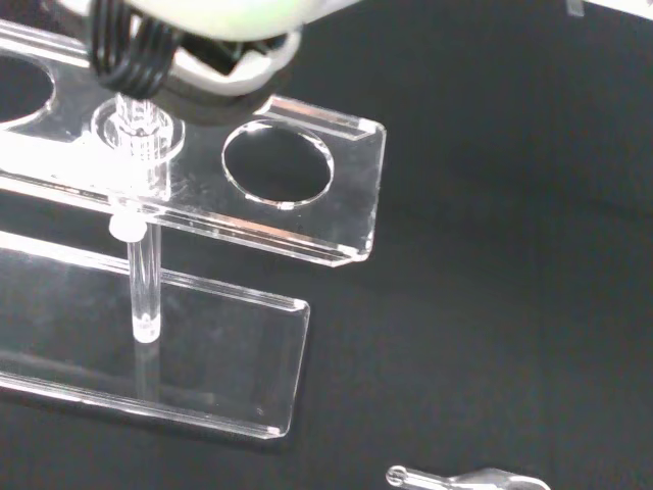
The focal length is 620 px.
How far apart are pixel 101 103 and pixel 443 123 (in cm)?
38.0

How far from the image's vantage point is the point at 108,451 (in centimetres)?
35.4

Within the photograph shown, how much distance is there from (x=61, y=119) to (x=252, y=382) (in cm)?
20.9

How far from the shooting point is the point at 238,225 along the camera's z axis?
23.5cm

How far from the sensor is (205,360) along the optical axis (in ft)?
1.294

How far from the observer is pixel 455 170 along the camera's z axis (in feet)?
1.776

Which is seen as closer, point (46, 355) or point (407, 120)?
point (46, 355)

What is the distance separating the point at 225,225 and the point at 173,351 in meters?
0.185

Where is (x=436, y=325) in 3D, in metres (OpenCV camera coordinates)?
(0.077, 0.057, 0.449)

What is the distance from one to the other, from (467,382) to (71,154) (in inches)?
11.86

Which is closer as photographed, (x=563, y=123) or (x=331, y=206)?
(x=331, y=206)

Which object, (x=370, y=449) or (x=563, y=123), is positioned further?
(x=563, y=123)

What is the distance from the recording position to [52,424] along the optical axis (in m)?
0.355

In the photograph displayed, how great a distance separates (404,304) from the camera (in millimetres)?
453

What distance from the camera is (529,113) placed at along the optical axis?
0.608m

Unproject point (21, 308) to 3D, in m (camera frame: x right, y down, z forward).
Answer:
(-0.189, 0.039, 0.387)

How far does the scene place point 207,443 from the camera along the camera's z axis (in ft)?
1.208

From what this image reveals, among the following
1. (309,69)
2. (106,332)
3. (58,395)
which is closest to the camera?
(58,395)

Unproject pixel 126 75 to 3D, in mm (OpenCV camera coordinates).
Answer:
(-56, -48, 174)

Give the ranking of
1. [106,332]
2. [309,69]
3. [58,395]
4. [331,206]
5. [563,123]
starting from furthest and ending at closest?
1. [563,123]
2. [309,69]
3. [106,332]
4. [58,395]
5. [331,206]

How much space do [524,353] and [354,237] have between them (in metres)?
0.262

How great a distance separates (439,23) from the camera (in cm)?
65.7

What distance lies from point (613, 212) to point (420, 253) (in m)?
0.199
